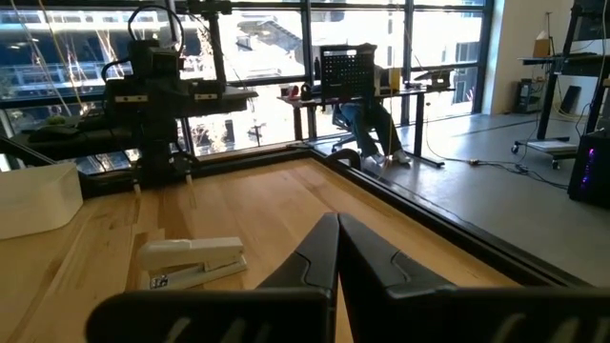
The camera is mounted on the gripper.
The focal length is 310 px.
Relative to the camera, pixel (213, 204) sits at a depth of 0.6 metres.
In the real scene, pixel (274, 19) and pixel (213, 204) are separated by 3.5 metres, point to point.
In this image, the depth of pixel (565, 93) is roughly 4.1 metres.
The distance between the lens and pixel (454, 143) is 3.8 metres.
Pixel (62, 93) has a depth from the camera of 3.0 metres.
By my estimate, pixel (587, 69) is 2.9 metres from the camera.
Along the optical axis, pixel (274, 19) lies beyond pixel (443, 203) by 1.2 metres.
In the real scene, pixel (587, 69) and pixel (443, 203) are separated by 2.1 metres, point to point.
